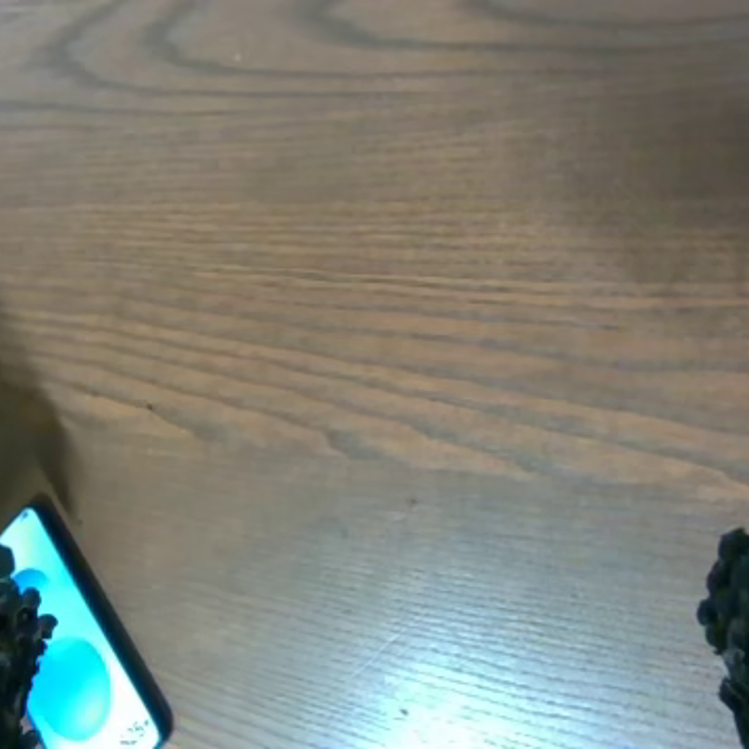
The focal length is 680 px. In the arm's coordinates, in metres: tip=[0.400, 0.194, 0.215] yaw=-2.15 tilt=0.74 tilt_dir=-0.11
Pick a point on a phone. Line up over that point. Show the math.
Phone: pixel (94, 698)
Going straight down, the gripper lands at: (539, 551)
Offset right in the picture ~ -0.234 m
Offset up in the picture ~ -0.083 m
Picture right, in the arm's axes = (cos(yaw), sin(yaw)) = (cos(-2.15), sin(-2.15)) = (-0.547, -0.837)
Picture up, in the arm's axes = (-sin(yaw), cos(yaw)) = (0.837, -0.547)
Move = offset right * picture right + offset up * picture up = -0.234 * (-0.547, -0.837) + (-0.083) * (0.837, -0.547) = (0.059, 0.241) m
New position = tip + move = (0.400, 0.194) + (0.059, 0.241) = (0.459, 0.435) m
Distance to move = sqrt(0.059**2 + 0.241**2) = 0.248 m
Already lined up (within 0.02 m)? 0.248 >= 0.02, so no
